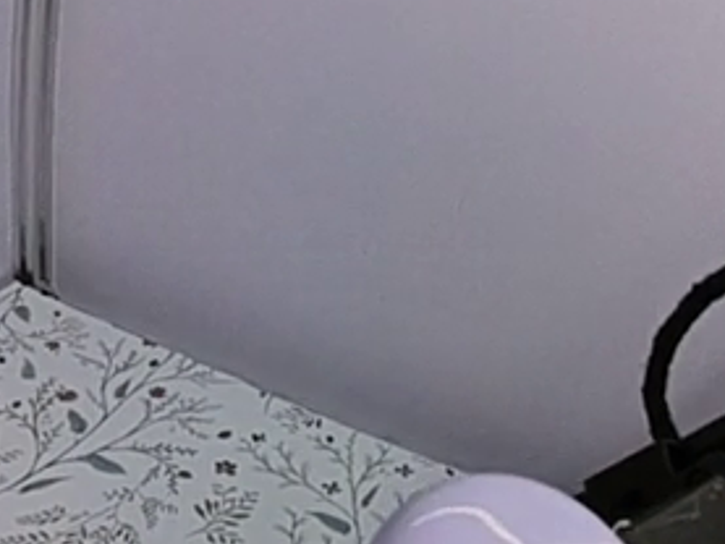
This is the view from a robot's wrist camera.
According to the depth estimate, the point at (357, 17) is 652 mm from the camera.
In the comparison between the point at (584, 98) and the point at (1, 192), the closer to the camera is the point at (584, 98).
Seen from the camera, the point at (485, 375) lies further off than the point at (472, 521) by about 581 mm.
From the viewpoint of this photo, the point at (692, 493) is 168 mm away.
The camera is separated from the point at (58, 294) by 895 mm.
